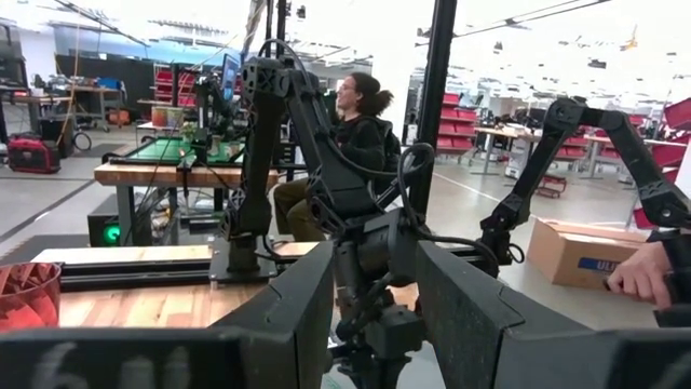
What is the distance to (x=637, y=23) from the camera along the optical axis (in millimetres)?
4860

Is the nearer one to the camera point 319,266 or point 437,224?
point 319,266

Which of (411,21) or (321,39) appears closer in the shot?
(411,21)

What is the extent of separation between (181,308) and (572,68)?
6.296 meters

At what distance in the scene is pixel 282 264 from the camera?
746 mm

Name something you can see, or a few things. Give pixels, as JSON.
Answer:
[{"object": "person sits", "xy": [356, 120]}]

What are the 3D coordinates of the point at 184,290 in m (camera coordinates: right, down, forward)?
(-0.307, 0.174, 0.653)

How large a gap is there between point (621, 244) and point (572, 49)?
378.9 centimetres

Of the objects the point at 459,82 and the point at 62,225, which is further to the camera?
the point at 459,82

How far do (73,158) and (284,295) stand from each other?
6.228 meters

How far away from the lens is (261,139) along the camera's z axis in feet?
1.908

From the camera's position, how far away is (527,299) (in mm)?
69

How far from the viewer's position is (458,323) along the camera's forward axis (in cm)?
7.7

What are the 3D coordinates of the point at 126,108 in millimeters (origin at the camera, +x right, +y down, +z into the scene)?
(-3311, -1330, 5198)

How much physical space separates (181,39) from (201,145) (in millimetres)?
4134

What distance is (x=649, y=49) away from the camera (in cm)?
490.1

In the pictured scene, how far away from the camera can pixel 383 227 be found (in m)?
0.387

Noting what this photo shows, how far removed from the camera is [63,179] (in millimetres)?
4065
